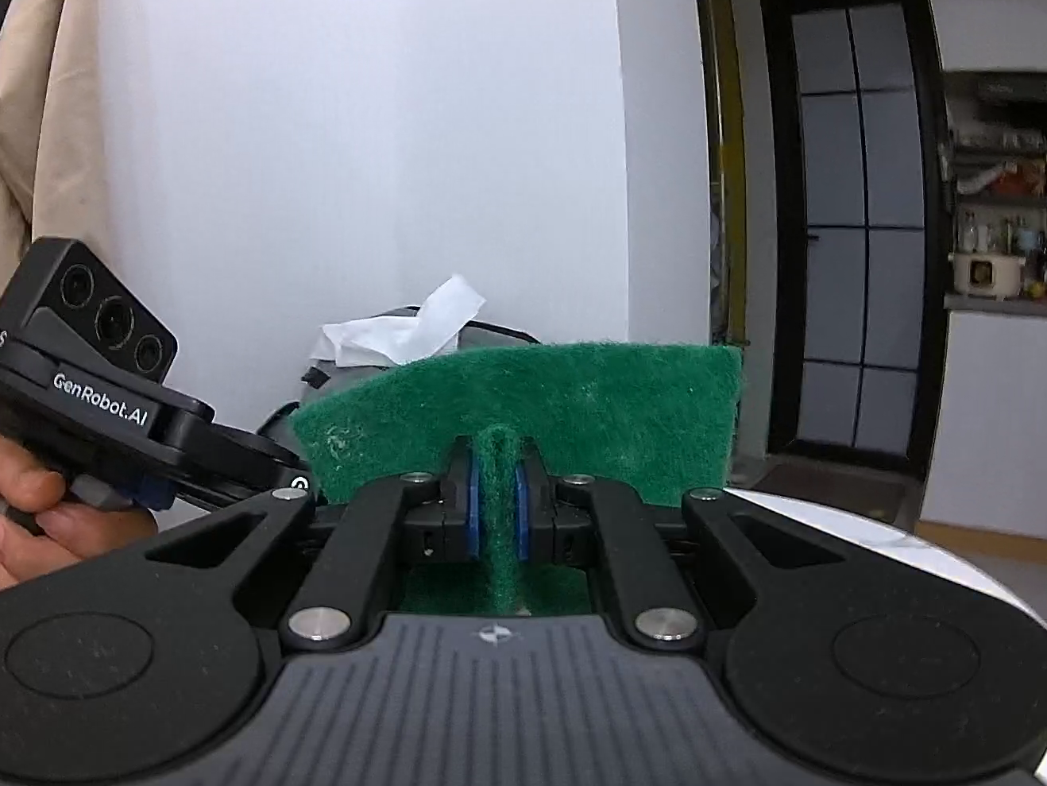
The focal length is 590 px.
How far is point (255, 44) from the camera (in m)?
0.765
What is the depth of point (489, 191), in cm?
81.9
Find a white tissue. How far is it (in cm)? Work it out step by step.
Position in the image: (385, 338)
Endpoints: (331, 360), (484, 301)
Apparent span = √((484 - 331)² + (360 - 301)²) = 164 px
Real span ≈ 21.8 cm
Depth = focal length · real span / apparent span = 590 · 21.8 / 164 = 78.4 cm
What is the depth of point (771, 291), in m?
2.127
